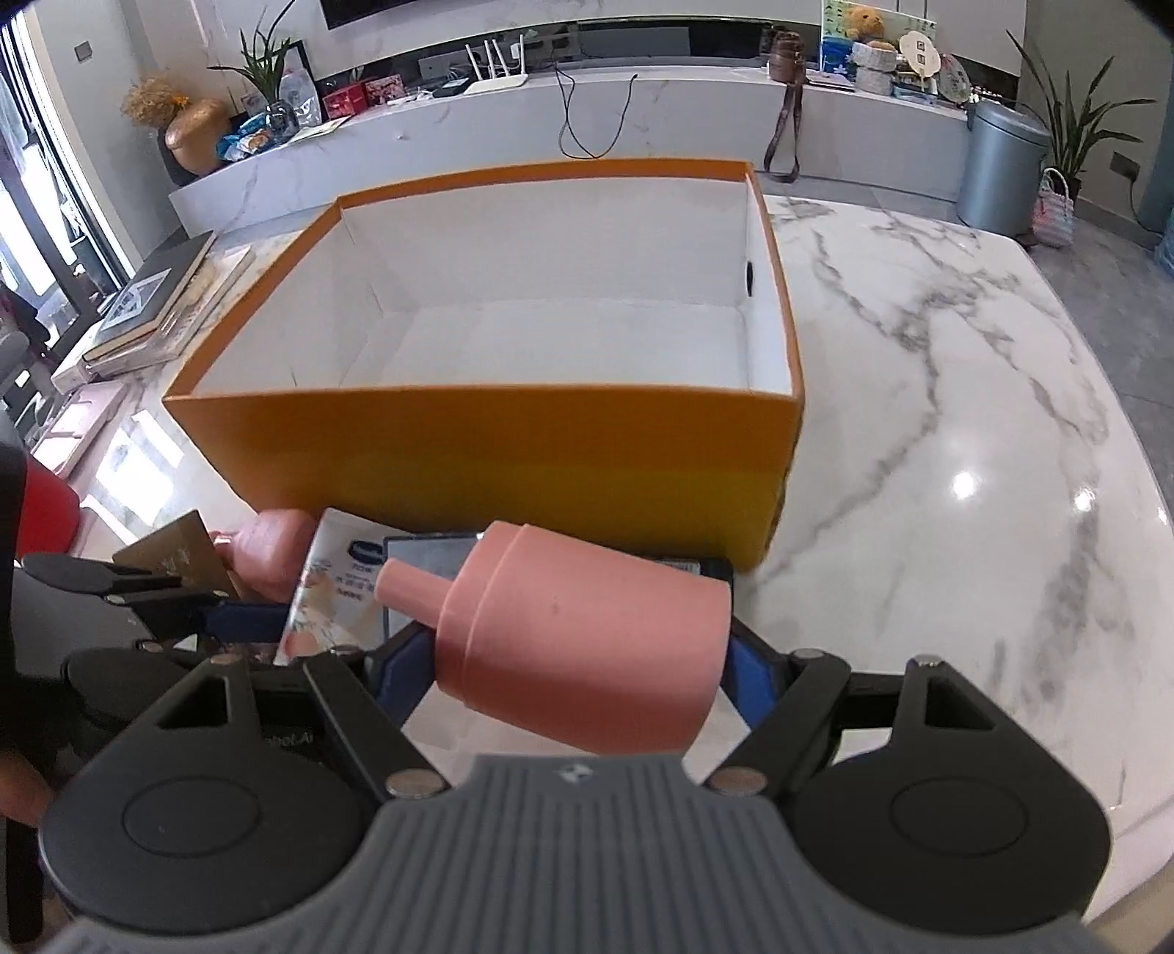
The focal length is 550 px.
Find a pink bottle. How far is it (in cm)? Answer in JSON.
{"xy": [580, 643], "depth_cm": 11.5}
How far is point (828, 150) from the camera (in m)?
1.27
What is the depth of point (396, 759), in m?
0.06
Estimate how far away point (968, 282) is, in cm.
37.0
